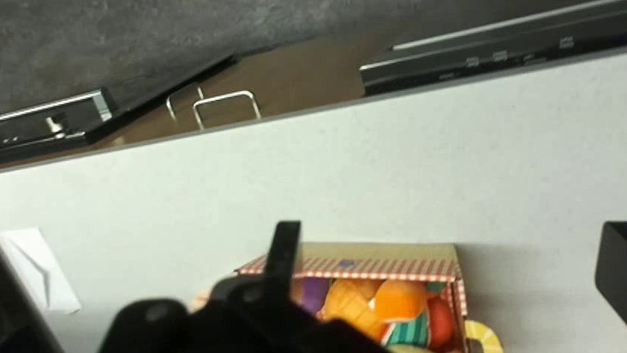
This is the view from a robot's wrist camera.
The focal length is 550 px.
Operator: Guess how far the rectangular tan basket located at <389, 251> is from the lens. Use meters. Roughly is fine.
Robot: 0.67
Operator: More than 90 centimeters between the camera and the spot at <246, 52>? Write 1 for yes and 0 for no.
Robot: 1
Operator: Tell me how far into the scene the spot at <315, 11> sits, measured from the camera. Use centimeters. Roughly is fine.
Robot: 154
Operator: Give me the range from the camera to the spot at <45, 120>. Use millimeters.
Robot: 1169
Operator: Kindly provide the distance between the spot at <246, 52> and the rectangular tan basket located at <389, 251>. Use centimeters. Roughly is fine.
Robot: 116
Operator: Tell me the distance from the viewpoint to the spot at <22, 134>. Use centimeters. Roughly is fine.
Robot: 124
